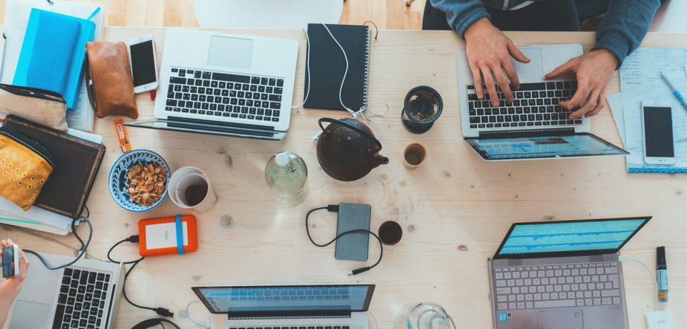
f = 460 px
Before I do anything, I need to know how wide the blue notebook @ x=54, y=53 is. (Unit: inches) Tell me briefly.
=> I'd estimate 6.6 inches.
Does the black notebook @ x=336, y=66 fit in 3 inches of space side to side?
=> No.
I'm about to grab the macbook laptop @ x=529, y=113. How wide is it in inches? Tell me briefly.
=> Best guess: 10.2 inches.
What would the laptop keyboard @ x=557, y=287 measure tip to tip in inches? Tell me briefly.
=> Roughly 10.4 inches.
